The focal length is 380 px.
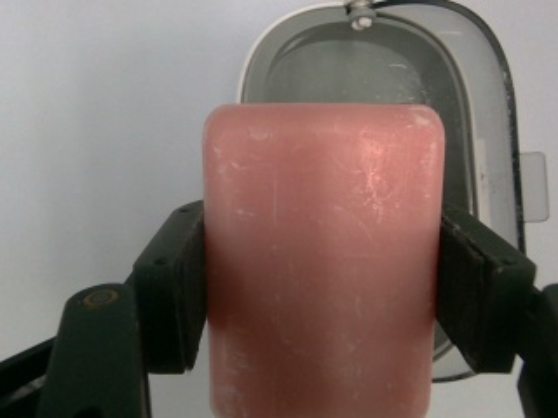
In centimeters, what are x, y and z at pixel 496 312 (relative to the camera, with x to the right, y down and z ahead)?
(4.0, 1.9, 6.9)

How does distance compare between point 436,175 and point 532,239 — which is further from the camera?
point 532,239

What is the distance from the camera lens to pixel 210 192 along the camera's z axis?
84mm

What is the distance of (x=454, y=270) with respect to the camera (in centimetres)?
8.0

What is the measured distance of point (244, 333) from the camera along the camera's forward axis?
84 mm

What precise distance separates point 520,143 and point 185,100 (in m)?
0.152

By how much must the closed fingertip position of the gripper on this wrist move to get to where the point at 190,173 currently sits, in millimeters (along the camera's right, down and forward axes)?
(-50, -22, 58)

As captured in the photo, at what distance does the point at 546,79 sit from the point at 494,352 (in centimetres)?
15.2

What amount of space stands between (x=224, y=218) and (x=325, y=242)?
2.2 centimetres

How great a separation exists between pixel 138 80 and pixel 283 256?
0.128 meters

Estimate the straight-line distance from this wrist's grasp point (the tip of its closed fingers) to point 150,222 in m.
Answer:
0.090

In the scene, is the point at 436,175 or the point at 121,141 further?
the point at 121,141

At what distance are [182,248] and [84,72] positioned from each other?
135 mm

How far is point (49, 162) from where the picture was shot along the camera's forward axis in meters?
0.170

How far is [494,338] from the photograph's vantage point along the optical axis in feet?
0.232

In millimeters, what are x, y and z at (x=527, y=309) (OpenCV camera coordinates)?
(46, 19, 69)

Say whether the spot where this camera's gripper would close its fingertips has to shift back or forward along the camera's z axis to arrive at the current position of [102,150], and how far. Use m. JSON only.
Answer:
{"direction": "forward", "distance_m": 0.058}

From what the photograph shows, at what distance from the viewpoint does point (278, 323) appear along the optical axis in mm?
82

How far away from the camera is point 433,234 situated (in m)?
0.083

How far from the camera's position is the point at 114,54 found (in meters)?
0.169

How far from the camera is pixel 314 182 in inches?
3.04

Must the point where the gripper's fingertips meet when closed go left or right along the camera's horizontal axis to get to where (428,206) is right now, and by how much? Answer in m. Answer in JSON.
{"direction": "right", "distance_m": 0.021}

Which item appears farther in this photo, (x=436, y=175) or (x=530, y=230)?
(x=530, y=230)

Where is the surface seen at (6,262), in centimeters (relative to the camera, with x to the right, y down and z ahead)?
(-12.3, 2.4, 17.2)

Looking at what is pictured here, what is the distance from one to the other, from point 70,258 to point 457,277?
16.1 centimetres
